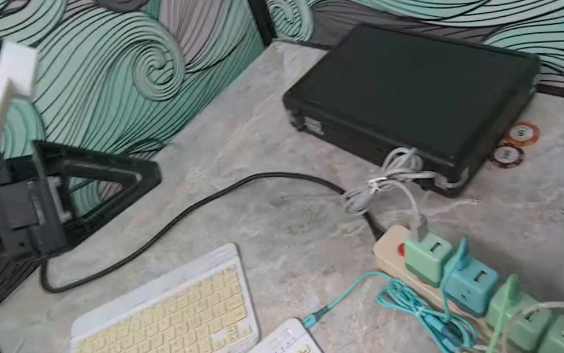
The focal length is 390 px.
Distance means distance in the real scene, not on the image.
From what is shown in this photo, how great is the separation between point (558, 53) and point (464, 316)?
0.400 m

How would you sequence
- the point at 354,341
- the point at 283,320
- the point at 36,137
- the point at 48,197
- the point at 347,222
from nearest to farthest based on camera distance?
the point at 48,197 < the point at 354,341 < the point at 283,320 < the point at 347,222 < the point at 36,137

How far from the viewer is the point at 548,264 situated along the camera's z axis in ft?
1.287

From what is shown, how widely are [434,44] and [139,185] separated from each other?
48.3cm

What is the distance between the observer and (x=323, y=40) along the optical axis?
0.824m

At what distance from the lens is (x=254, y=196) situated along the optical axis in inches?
23.29

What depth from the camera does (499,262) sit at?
41.0 centimetres

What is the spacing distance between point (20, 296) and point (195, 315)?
0.321 m

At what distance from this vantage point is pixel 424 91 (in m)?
0.525

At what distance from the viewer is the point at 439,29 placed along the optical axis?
645 mm

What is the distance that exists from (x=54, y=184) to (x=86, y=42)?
49.0cm

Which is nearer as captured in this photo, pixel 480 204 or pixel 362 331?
pixel 362 331

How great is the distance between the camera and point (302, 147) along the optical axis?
24.77 inches

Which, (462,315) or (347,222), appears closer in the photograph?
(462,315)

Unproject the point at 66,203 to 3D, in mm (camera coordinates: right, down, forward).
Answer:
(-136, 17, 251)

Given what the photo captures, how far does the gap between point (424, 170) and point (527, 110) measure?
0.200 m

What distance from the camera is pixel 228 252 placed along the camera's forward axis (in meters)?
0.530

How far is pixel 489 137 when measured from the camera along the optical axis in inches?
18.27

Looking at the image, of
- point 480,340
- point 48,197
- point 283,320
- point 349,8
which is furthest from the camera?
point 349,8

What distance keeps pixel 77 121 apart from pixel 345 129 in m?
0.456

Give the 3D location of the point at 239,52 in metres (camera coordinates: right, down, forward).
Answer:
(-0.090, -0.247, 0.882)

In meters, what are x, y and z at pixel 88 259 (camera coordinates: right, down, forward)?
(-0.303, 0.123, 0.612)

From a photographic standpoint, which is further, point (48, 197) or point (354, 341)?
point (354, 341)
